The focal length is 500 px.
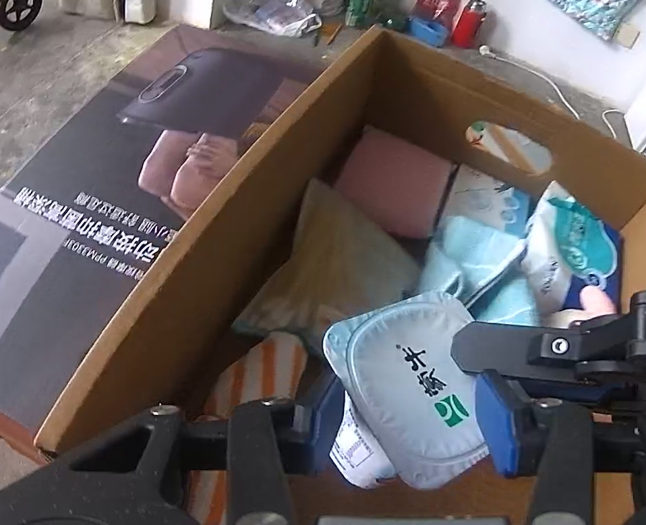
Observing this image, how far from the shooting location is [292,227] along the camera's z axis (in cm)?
36.4

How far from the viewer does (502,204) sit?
1.340 ft

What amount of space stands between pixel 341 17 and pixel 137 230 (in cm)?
140.0

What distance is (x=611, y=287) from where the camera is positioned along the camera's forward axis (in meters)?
0.351

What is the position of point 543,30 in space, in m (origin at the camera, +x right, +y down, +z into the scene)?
(0.773, -0.856, 1.571)

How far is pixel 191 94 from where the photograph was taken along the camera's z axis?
1.776 feet

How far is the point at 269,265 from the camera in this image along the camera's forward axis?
0.340 meters

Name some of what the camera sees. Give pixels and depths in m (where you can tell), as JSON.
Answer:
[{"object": "pale blue soft pouch", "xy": [407, 375], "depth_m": 0.156}, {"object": "open cardboard box", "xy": [299, 152], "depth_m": 0.318}, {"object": "orange striped cloth", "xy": [245, 389]}, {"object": "pink cushion", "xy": [394, 186], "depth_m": 0.392}]

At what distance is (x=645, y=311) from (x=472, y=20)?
176.2 centimetres

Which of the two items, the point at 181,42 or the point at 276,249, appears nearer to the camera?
the point at 276,249

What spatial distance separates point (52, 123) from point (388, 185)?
1.015 metres

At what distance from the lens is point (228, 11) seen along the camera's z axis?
4.639 ft

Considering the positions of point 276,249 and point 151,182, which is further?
point 151,182

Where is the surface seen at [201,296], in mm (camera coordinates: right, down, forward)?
(-61, 17, 248)

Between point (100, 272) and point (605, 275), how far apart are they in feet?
1.343

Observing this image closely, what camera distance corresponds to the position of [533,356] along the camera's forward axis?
13.7 centimetres

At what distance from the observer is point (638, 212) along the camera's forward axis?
1.253 feet

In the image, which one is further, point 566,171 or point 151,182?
point 151,182
